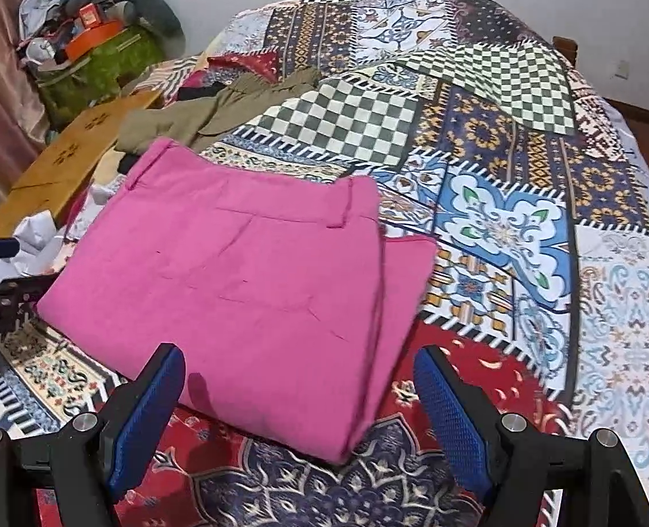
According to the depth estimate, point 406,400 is 15.1 centimetres from the camera.
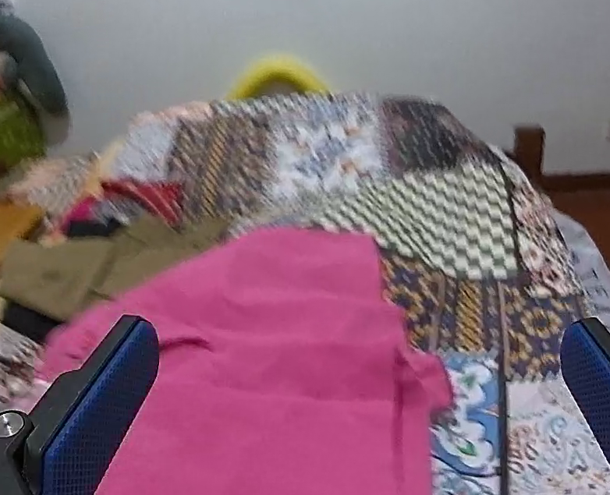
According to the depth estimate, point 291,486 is 27.7 centimetres from the camera.
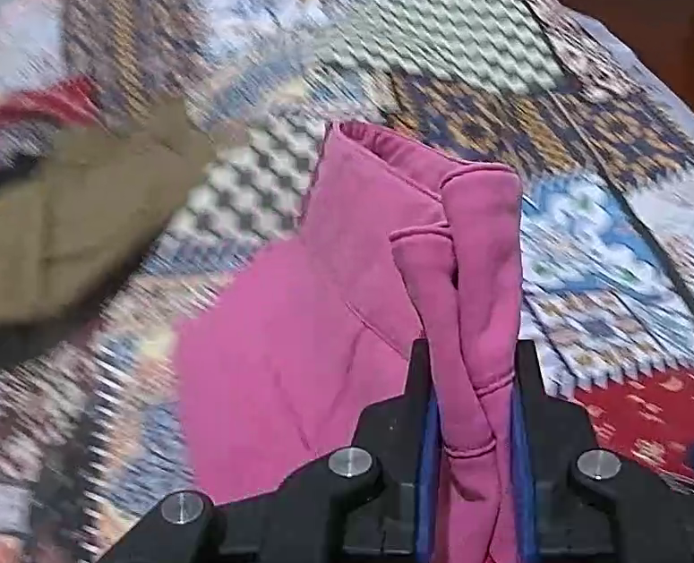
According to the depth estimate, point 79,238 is 44.0 centimetres from the camera.
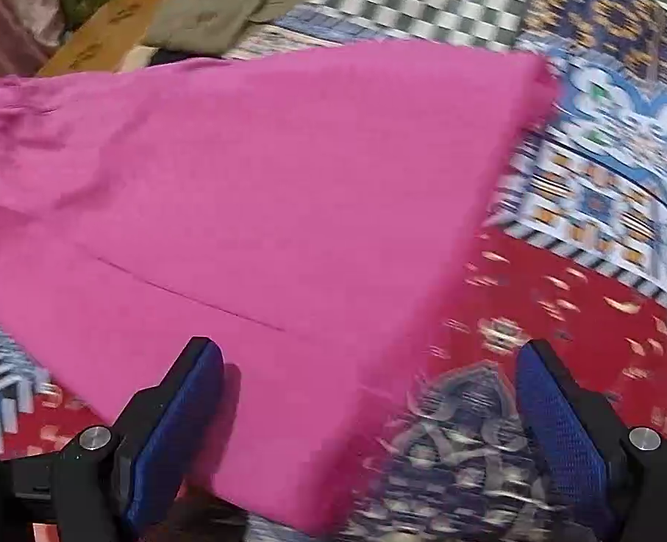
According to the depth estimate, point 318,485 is 10.4 centimetres from the camera.
